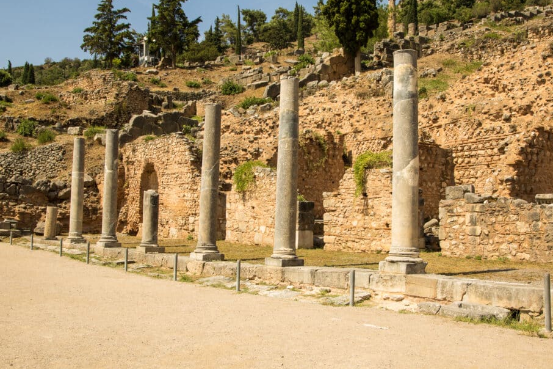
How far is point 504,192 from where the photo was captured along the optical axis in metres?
16.6

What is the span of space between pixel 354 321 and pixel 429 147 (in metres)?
12.2

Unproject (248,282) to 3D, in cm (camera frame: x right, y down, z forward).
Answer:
(-62, 219, 1214)

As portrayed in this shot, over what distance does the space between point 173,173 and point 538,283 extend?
63.3 feet

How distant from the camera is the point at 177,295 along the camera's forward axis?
10.4m

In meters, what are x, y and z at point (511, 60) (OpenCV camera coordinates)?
(10.28, -5.40, 23.20)

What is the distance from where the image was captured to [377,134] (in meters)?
23.3

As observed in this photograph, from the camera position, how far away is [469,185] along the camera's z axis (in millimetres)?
14360

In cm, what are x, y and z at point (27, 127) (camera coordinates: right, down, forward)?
(-1660, -381, 3672)

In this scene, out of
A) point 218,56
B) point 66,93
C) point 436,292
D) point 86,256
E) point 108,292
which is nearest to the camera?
point 436,292

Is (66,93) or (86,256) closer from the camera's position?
(86,256)

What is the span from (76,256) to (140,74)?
1628 inches

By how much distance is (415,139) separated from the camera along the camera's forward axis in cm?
1084

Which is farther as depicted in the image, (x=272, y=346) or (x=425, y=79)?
(x=425, y=79)

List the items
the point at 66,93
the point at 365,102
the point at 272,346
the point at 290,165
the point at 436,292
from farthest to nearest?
the point at 66,93
the point at 365,102
the point at 290,165
the point at 436,292
the point at 272,346

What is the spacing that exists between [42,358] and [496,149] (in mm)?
15977

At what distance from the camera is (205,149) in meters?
15.7

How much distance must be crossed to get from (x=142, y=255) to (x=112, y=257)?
86.0 inches

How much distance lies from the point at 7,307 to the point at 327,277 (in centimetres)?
563

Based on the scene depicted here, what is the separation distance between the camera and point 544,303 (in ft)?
23.7

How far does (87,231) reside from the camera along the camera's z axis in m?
28.5

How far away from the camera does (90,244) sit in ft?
69.8
